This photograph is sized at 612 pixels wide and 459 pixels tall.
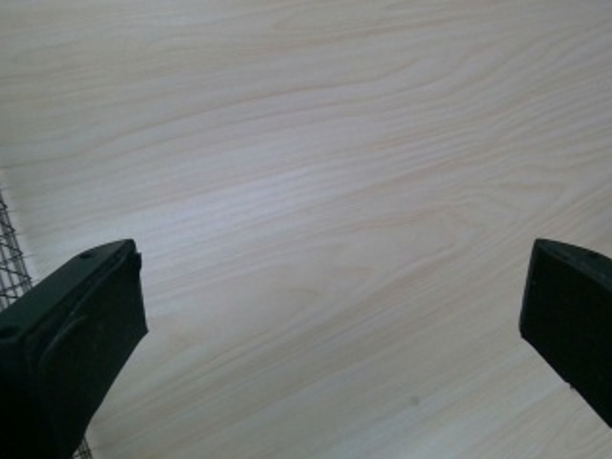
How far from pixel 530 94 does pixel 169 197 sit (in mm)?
316

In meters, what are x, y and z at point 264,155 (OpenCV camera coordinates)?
(-0.027, -0.048, 0.270)

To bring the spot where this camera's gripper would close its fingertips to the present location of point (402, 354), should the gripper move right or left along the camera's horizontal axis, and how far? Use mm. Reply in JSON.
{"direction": "right", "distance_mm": 57}

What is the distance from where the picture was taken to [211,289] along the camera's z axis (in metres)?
0.24

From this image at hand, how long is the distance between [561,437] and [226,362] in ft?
0.81

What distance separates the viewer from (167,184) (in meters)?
0.24

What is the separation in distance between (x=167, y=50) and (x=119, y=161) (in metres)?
0.08

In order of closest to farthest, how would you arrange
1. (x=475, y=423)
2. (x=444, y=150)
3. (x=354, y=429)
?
(x=354, y=429) < (x=475, y=423) < (x=444, y=150)

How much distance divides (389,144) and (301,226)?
0.312 feet

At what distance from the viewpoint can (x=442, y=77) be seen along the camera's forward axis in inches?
13.23

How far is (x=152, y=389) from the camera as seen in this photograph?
219 millimetres

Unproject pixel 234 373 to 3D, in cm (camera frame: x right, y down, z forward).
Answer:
(-4.1, 8.2, 23.5)

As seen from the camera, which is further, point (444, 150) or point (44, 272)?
point (444, 150)

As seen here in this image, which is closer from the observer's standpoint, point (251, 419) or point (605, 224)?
point (251, 419)

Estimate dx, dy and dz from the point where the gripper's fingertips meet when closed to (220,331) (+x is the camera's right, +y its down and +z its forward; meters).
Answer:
(-0.054, 0.051, 0.123)

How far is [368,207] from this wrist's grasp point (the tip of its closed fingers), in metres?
0.18

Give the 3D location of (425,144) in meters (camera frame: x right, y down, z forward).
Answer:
(0.090, -0.064, 0.316)

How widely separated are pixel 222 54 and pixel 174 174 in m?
0.09

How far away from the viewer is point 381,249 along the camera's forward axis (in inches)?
11.18

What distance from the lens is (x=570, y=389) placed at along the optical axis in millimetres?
310

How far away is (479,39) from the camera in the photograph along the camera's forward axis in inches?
14.14

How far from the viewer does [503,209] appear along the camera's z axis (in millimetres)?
326

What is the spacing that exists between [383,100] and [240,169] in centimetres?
12.6

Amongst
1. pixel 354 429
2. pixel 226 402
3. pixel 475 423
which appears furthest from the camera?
pixel 475 423

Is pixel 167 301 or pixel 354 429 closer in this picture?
pixel 167 301

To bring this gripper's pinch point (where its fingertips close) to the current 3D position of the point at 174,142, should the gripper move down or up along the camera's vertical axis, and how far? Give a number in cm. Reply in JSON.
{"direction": "up", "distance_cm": 6.1}

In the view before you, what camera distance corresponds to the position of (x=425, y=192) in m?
0.31
